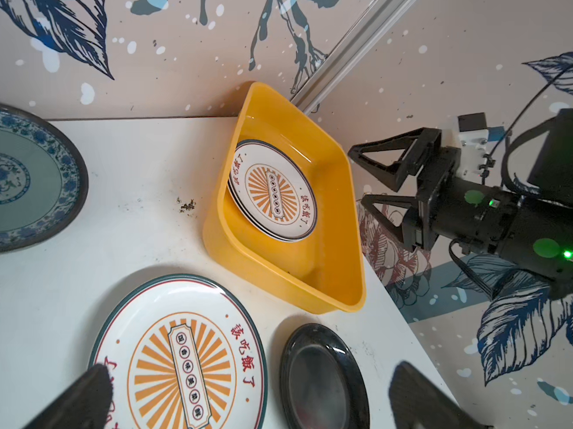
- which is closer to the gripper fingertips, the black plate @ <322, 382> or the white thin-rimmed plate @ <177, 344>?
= white thin-rimmed plate
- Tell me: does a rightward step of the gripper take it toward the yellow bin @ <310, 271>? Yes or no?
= yes
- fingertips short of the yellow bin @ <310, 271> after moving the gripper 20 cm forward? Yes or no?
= yes
